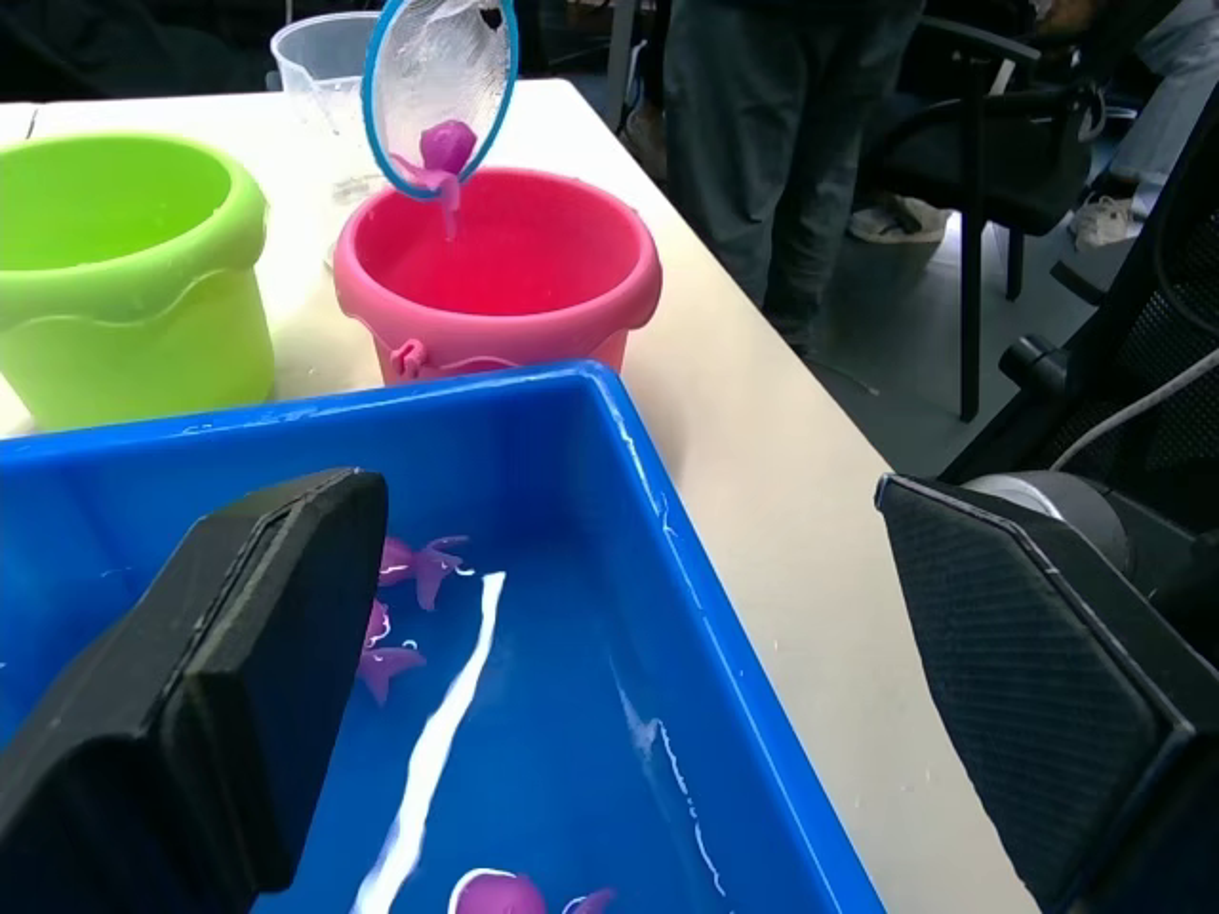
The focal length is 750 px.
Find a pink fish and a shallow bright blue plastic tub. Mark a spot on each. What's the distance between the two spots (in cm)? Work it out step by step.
Pink fish: at (429, 566), depth ≈ 23.1 cm
Shallow bright blue plastic tub: at (629, 760), depth ≈ 19.6 cm
Gap across the image ≈ 7.7 cm
Depth gap = 23.1 - 19.6 = 3.5 cm
Straight-line distance = √(gap across the image² + depth gap²) = √(7.7² + 3.5²) = 8.5 cm
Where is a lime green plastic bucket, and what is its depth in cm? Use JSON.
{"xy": [166, 347], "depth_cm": 24.7}
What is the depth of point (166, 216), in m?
0.292
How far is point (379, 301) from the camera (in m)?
0.241
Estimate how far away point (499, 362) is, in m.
0.232
